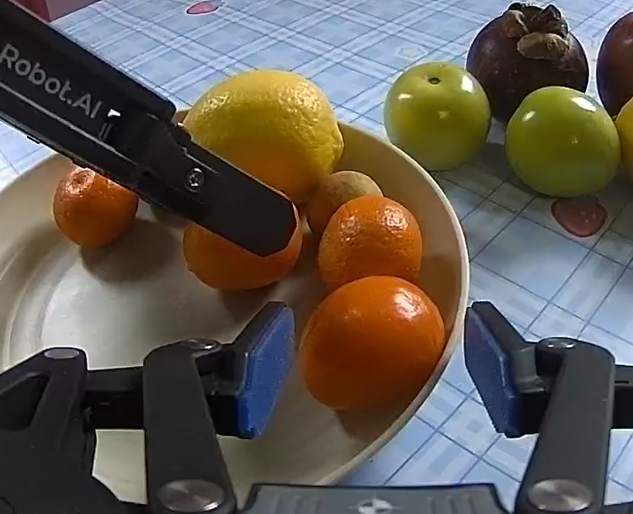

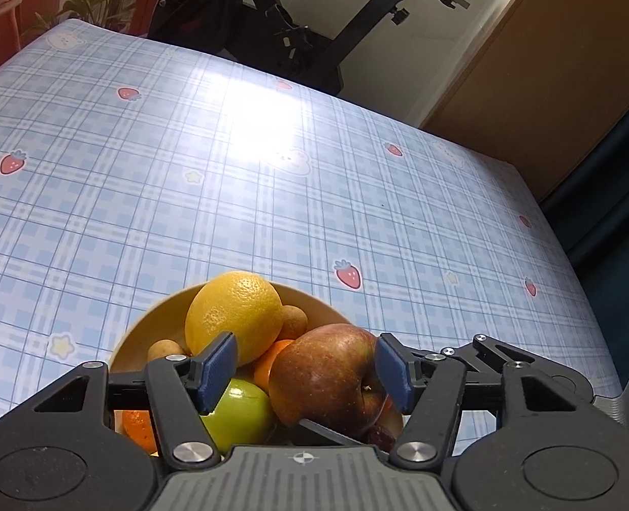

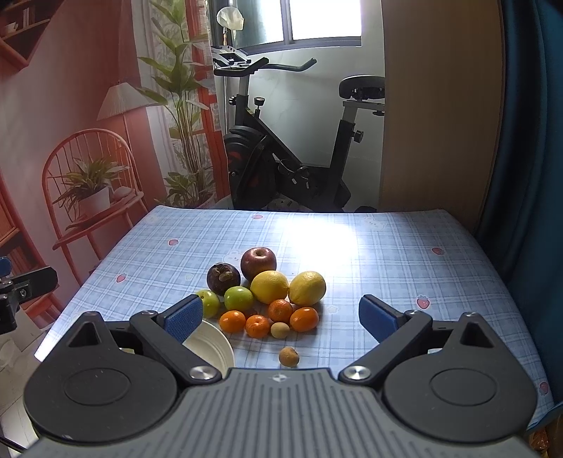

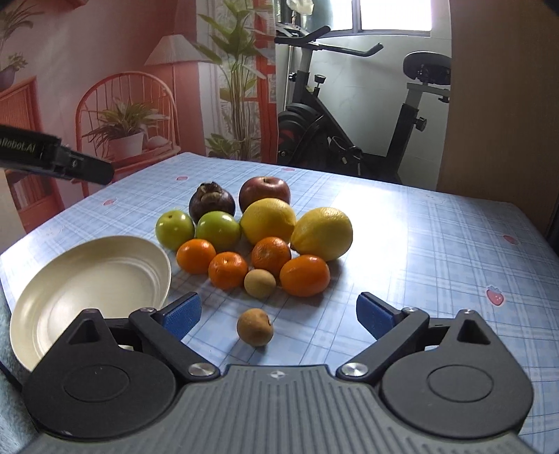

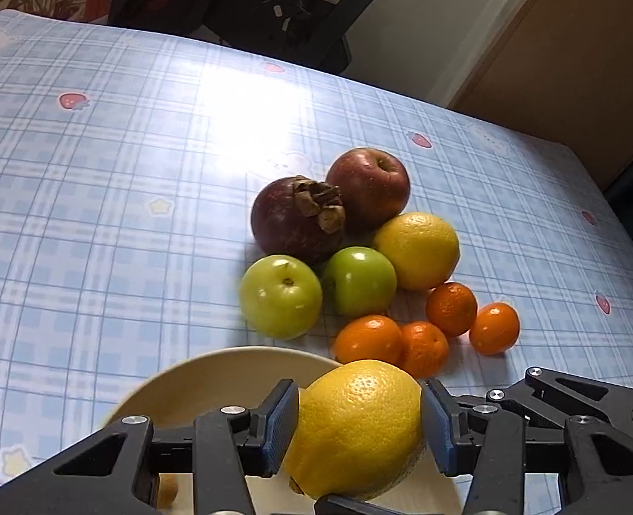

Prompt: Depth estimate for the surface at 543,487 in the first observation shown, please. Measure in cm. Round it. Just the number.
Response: 6

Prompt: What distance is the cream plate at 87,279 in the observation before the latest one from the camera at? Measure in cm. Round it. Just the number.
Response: 24

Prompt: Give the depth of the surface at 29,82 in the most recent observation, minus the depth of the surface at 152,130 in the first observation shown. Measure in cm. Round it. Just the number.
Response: 20

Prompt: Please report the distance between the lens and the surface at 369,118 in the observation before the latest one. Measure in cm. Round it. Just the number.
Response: 122

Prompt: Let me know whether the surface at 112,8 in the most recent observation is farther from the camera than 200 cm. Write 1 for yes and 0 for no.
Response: 0

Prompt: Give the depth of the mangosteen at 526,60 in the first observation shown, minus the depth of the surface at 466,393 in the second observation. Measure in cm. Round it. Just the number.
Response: 16

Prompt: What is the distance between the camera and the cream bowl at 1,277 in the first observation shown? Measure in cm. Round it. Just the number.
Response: 23

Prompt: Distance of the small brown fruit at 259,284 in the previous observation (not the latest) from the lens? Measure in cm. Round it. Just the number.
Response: 22

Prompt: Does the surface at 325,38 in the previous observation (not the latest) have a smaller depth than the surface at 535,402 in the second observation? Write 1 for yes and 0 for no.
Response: 0

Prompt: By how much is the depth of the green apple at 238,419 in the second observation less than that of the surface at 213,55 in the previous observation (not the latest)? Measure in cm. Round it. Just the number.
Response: 70

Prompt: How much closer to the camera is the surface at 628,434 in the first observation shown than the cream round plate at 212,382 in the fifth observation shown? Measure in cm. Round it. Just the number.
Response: 4

